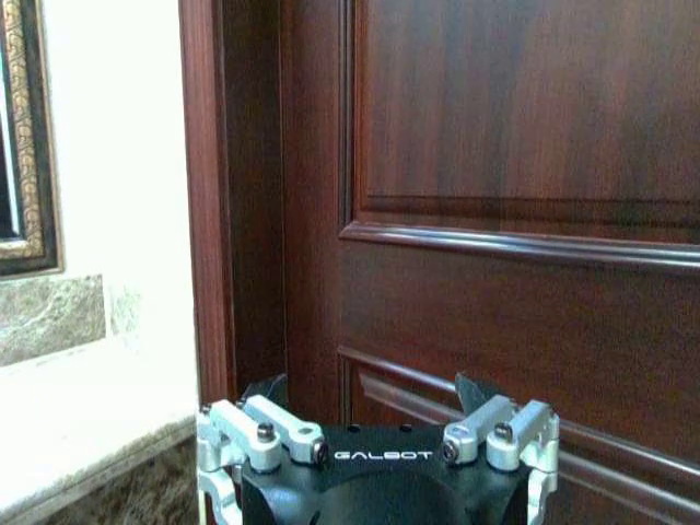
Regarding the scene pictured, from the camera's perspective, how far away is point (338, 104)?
496 mm

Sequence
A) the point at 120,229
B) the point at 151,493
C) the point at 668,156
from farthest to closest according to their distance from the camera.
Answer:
the point at 120,229 → the point at 151,493 → the point at 668,156

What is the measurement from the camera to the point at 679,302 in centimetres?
30.3

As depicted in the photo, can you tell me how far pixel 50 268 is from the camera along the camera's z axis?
27.65 inches

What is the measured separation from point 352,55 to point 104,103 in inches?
23.46

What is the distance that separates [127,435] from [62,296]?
0.373 meters

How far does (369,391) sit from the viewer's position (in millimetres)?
511

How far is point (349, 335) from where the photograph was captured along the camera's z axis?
1.712ft

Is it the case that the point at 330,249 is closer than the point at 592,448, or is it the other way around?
the point at 592,448

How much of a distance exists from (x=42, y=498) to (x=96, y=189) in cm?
51.7

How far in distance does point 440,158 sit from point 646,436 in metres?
0.287

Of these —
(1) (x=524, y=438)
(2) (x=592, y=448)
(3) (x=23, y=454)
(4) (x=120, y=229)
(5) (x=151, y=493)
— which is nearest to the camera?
(1) (x=524, y=438)

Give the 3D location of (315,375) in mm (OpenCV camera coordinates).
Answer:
(-59, 127, 569)

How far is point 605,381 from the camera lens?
0.340 m

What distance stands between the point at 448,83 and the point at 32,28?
760 mm

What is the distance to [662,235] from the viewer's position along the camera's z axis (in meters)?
0.307

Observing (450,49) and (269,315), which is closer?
(450,49)

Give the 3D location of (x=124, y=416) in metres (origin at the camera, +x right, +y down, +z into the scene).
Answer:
(-0.345, 0.166, 0.536)

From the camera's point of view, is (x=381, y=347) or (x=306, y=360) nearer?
(x=381, y=347)

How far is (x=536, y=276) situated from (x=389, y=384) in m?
0.216

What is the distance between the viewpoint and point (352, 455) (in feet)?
0.424

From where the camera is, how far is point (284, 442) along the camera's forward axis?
0.433 feet

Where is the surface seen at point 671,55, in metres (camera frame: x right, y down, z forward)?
(0.263, -0.133, 0.294)
